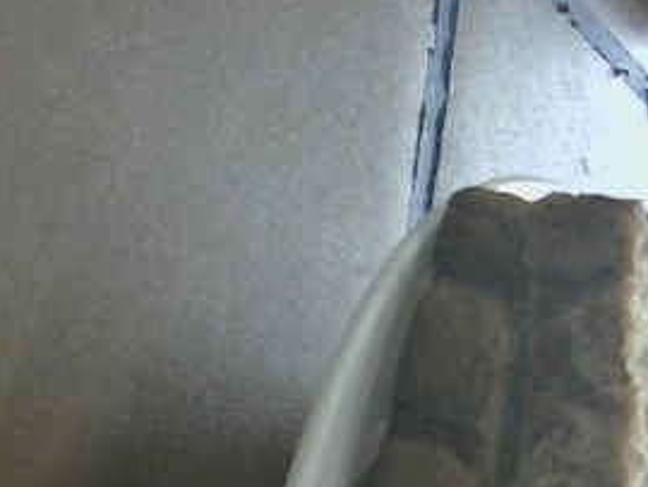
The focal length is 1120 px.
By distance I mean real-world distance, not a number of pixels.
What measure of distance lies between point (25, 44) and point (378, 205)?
9.2 cm

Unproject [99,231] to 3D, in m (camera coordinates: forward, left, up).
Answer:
(0.166, 0.034, 0.002)

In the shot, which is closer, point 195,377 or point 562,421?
point 562,421

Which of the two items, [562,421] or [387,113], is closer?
[562,421]

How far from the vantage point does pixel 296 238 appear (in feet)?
0.677

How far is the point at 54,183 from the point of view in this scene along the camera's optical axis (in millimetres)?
160

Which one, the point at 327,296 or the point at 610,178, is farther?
the point at 610,178

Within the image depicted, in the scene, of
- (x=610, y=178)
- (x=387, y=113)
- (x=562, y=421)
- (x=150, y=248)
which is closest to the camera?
(x=562, y=421)

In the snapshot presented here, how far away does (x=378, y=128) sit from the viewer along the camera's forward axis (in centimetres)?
23.1

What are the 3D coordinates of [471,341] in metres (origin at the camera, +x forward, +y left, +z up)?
(0.163, -0.021, -0.014)

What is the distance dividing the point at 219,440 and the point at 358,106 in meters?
0.076

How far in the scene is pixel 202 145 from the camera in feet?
0.613

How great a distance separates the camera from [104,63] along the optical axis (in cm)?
16.9

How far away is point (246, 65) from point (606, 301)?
7.7cm

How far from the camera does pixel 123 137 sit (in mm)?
172

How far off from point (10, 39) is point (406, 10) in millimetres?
110

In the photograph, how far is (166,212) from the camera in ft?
0.586

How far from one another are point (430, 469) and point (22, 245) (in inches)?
2.57

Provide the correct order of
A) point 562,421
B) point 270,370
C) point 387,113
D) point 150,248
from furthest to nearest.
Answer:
1. point 387,113
2. point 270,370
3. point 150,248
4. point 562,421

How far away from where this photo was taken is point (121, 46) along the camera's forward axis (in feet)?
0.566

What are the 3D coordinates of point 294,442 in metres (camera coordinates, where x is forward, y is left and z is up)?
(0.202, 0.005, -0.036)

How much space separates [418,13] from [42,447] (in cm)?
13.6

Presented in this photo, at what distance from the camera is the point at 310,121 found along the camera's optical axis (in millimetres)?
212
